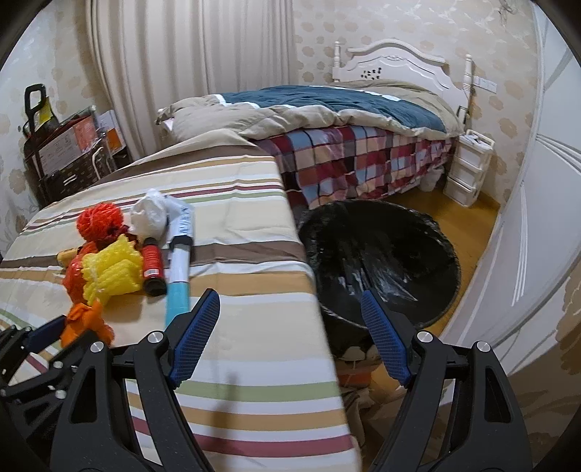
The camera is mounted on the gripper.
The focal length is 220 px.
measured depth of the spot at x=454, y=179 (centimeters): 138.7
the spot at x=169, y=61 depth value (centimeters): 128.4
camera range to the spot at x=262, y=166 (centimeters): 37.1
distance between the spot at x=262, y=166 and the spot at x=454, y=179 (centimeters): 171.0
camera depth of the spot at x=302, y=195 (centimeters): 68.9
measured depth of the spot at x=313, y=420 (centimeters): 10.4
